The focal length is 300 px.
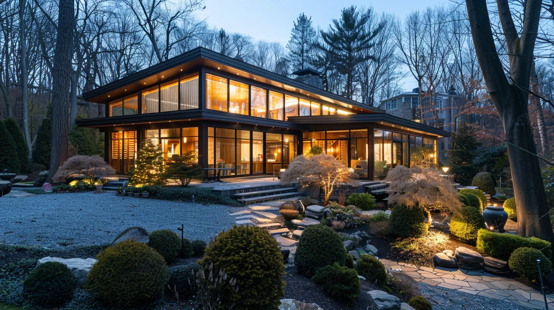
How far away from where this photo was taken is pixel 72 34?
13.0 metres

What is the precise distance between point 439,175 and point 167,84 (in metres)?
12.3

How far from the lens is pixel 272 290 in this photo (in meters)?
2.82

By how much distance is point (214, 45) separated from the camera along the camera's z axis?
2962 cm

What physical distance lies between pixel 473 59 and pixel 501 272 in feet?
69.5

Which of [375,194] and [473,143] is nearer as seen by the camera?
[375,194]

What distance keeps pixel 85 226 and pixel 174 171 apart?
509 centimetres

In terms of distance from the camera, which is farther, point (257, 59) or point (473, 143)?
point (257, 59)

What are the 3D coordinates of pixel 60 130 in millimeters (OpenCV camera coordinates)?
(-9391, -1047, 13109)

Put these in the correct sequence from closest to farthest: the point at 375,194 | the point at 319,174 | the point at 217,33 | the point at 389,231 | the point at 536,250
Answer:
the point at 536,250
the point at 389,231
the point at 319,174
the point at 375,194
the point at 217,33

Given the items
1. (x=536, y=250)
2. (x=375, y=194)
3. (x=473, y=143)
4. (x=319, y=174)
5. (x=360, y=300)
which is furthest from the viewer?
(x=473, y=143)

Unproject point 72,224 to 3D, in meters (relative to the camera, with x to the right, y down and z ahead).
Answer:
(-4.41, 1.50, 6.53)

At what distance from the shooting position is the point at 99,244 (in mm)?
4953

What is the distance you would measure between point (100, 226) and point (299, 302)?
516 cm

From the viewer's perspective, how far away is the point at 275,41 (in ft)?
112

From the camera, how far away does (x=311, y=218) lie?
889 centimetres

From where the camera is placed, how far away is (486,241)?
265 inches

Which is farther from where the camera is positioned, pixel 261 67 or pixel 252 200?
pixel 261 67

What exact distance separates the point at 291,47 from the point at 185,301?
2893 cm

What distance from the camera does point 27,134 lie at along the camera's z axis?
62.6 ft

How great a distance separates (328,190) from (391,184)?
2906 mm

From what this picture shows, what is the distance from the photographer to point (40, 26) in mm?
19703

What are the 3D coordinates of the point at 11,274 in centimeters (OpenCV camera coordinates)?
(-303, 137, 345)
